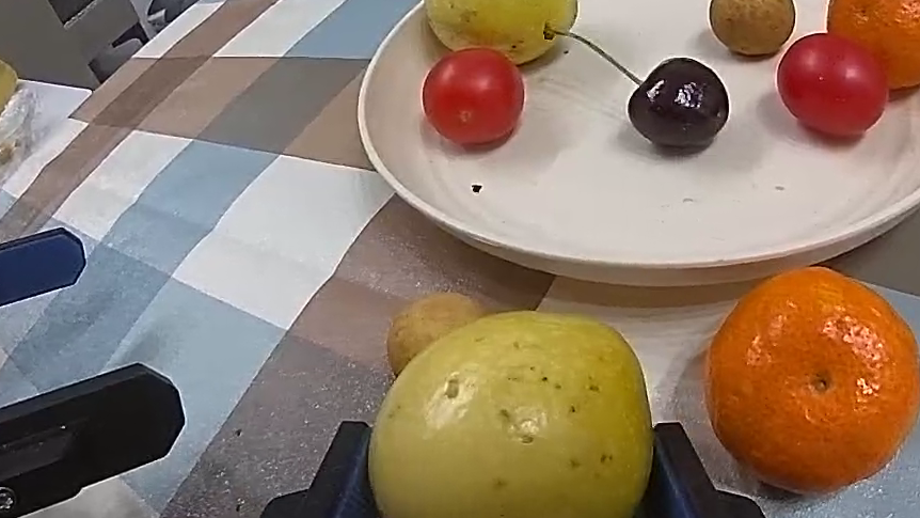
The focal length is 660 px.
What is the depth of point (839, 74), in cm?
15.2
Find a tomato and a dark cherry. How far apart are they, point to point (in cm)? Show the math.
Tomato: at (476, 92), depth ~ 18.4 cm
Dark cherry: at (678, 107), depth ~ 16.6 cm
Offset across the image ~ 5.5 cm
Depth offset = 18.4 - 16.6 = 1.8 cm
Straight-line distance = sqrt(offset across the image**2 + depth offset**2) = sqrt(5.5**2 + 1.8**2) = 5.8 cm
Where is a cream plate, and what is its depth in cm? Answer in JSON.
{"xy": [576, 199], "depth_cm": 17.7}
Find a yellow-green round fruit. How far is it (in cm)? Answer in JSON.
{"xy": [511, 439], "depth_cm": 9.2}
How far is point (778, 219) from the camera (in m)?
0.155
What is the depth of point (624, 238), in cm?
16.3
